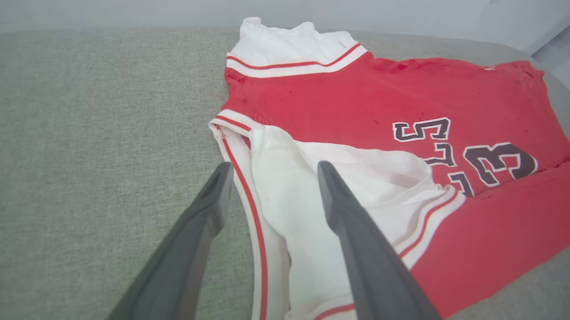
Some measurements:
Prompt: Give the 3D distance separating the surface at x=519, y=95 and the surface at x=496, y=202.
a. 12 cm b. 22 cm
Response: b.

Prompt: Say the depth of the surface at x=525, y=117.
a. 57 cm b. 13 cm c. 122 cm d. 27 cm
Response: d.

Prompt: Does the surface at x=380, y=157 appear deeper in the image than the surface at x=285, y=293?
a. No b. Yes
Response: b.

